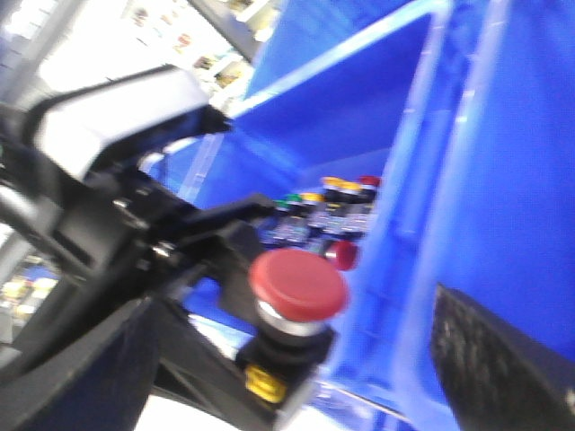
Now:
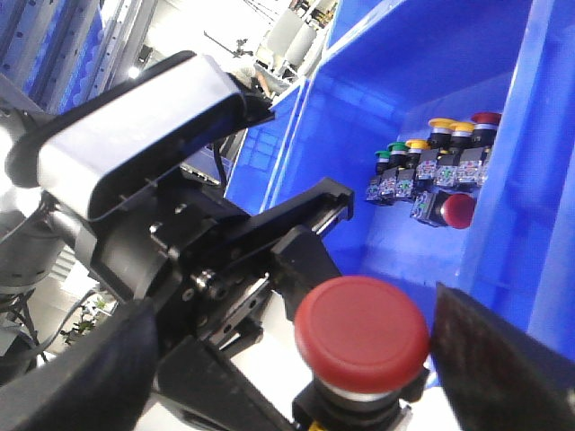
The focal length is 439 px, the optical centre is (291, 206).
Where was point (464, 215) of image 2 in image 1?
[349, 260]
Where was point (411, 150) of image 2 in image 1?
[305, 201]
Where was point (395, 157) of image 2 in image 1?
[291, 207]
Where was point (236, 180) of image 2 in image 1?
hidden
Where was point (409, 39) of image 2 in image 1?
[313, 108]
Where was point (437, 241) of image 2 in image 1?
hidden
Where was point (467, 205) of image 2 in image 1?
[352, 252]
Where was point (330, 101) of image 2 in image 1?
[238, 149]
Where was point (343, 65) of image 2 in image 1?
[253, 120]
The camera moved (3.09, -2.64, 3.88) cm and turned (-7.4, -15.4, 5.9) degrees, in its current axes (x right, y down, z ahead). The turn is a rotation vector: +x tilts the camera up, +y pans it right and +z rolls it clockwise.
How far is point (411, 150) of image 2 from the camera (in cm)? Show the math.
Same point in image 1: (305, 201)
Lens distortion: small
With the camera's turn undone = (305, 201) rotated by (7.4, 15.4, -5.9) degrees = (424, 134)
Shift in y = 134 − 150 = -16 px
Pixels from centre = 134 − 206 = -72 px
Depth = (focal length × move down − pixels from centre × move ahead) / shift = (439 × (-2.64) − (-72) × 3.88) / (-16) = (-1158.96 − (-279.36)) / (-16) = -879.6 / (-16) = 55.0 cm
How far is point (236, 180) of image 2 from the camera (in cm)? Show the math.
Same point in image 1: hidden, so can't triangulate
Depth ≈ 108.7 cm
